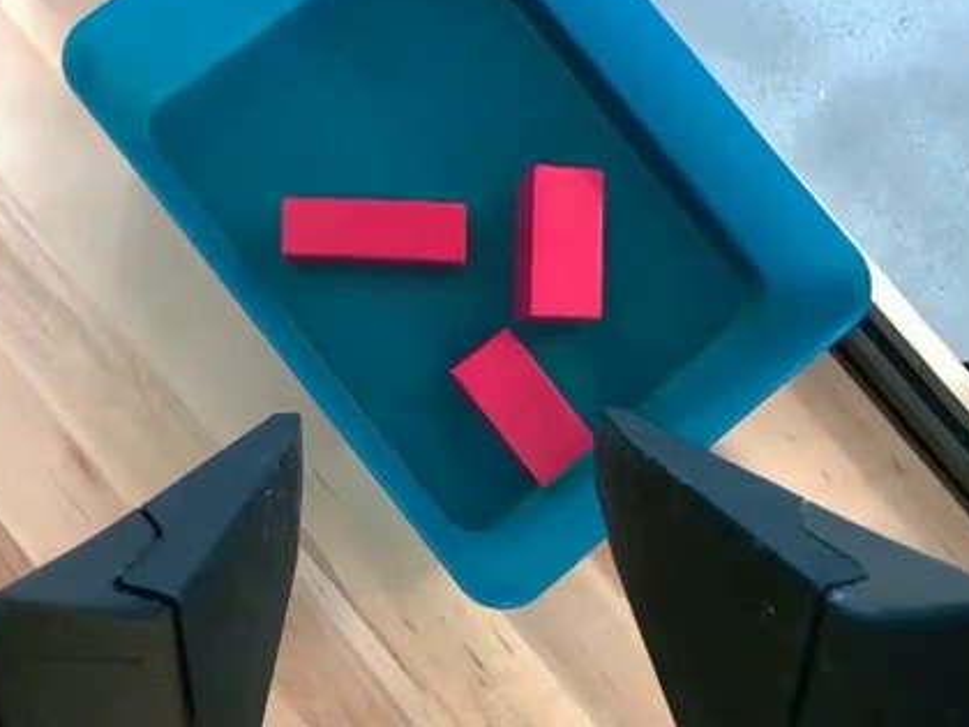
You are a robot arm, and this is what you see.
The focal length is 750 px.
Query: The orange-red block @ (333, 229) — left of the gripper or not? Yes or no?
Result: yes
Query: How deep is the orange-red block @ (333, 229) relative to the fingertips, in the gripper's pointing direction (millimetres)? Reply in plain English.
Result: Moving straight along its axis, the tool tip reaches the level of the orange-red block @ (333, 229) after 203 millimetres.
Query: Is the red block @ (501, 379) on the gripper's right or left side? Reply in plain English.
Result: Measured against the claw, the red block @ (501, 379) lies right.
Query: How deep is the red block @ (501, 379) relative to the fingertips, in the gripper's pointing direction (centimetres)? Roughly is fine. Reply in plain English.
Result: The forward distance from the fingertips along the approach axis to the red block @ (501, 379) is 18 centimetres.
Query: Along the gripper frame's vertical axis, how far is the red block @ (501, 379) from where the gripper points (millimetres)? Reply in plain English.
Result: The up/down move of the end effector in its own frame that lines it up with the red block @ (501, 379) is 77 millimetres down.
